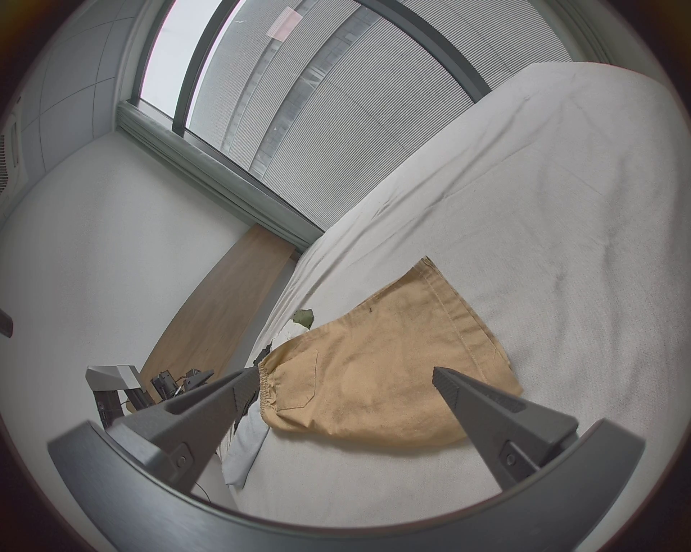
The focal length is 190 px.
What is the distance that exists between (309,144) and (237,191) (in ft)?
2.00

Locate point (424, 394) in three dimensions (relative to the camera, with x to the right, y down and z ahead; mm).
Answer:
(75, 109, 149)

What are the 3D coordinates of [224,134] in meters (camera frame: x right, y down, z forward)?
(-0.903, -1.079, 1.038)

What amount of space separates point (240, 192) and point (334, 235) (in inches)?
31.59

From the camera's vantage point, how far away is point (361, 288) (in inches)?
16.99

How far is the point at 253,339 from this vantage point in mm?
1028

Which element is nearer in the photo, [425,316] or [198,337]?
[425,316]

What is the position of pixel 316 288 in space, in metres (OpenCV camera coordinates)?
(-0.107, 0.040, 0.697)

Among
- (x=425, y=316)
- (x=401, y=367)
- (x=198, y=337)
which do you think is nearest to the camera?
(x=401, y=367)

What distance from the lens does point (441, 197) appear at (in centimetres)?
36.8

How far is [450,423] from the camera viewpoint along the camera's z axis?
0.12 meters

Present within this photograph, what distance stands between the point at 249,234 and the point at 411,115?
1.34 m

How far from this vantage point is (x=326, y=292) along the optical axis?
1.938ft

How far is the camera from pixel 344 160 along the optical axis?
106.1 centimetres

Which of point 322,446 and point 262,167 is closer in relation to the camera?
point 322,446

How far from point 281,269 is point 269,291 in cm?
19.6

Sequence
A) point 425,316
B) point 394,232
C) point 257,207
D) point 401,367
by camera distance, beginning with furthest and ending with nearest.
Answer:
point 257,207
point 394,232
point 425,316
point 401,367

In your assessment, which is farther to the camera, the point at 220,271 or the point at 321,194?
the point at 321,194

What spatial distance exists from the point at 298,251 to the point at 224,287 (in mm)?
679

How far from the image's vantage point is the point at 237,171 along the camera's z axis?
1.19 metres

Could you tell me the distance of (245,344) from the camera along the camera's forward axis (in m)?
0.98

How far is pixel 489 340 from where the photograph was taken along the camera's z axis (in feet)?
0.47

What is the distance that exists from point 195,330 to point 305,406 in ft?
3.10
